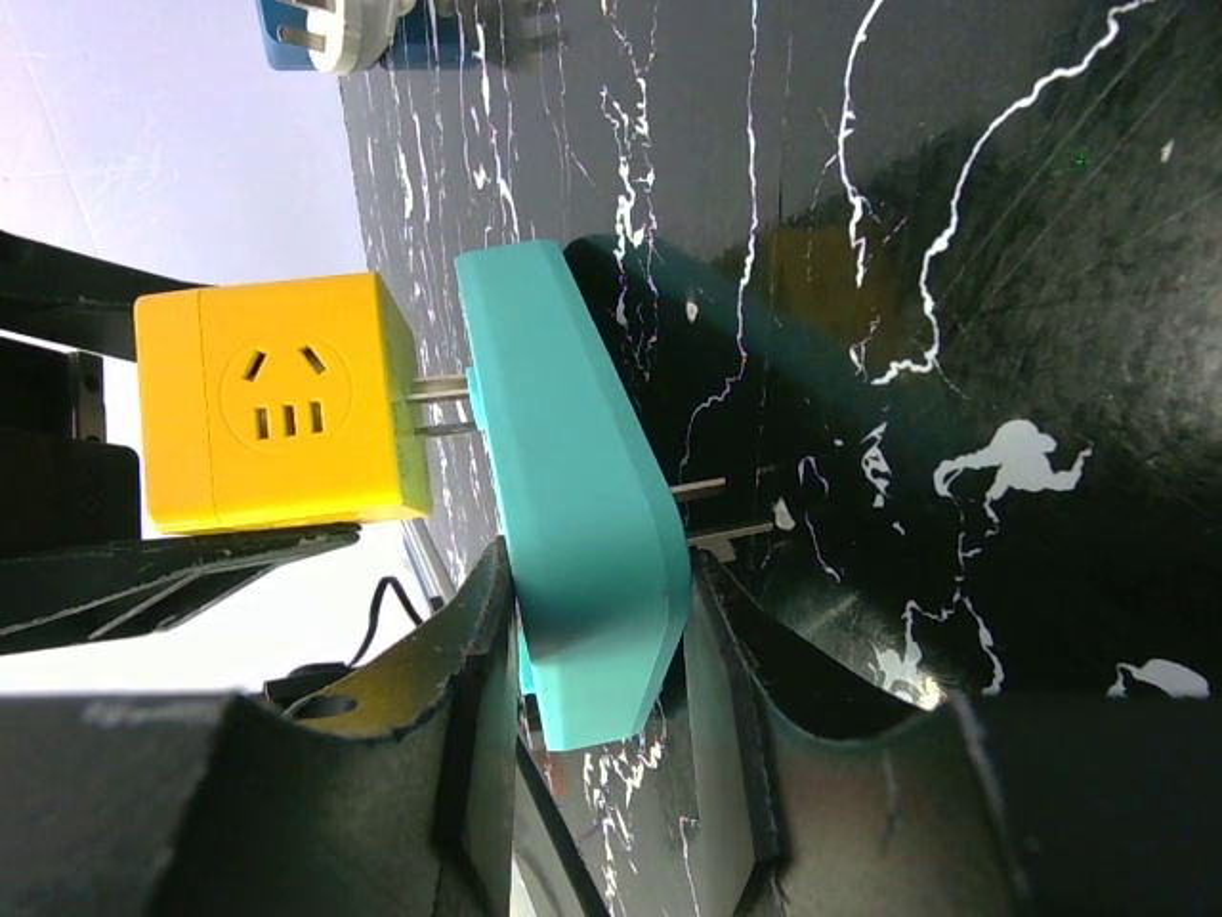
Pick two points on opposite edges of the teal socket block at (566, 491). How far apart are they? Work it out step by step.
True span ≈ 2.9 cm
Opposite edges: (500, 506), (660, 471)
Span in pixels = √((660 − 500)² + (506 − 471)²) = 164 px
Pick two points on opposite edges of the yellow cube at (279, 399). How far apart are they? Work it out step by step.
True span ≈ 5.8 cm
Opposite edges: (269, 284), (291, 524)
Span in pixels = √((291 − 269)² + (524 − 284)²) = 241 px
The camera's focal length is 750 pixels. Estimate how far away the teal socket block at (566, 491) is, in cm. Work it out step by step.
Depth = focal length × true span / span in pixels = 750 × 2.9 / 164 = 13.3 cm
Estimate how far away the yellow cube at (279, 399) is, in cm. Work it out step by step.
Depth = focal length × true span / span in pixels = 750 × 5.8 / 241 = 18.0 cm
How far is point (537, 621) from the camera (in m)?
0.128
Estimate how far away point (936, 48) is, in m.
0.093
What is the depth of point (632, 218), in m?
0.178
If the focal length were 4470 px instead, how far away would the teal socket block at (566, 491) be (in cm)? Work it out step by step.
Depth = focal length × true span / span in pixels = 4470 × 2.9 / 164 = 79.0 cm
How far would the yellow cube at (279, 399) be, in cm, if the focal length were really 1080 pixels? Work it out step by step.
Depth = focal length × true span / span in pixels = 1080 × 5.8 / 241 = 26.0 cm
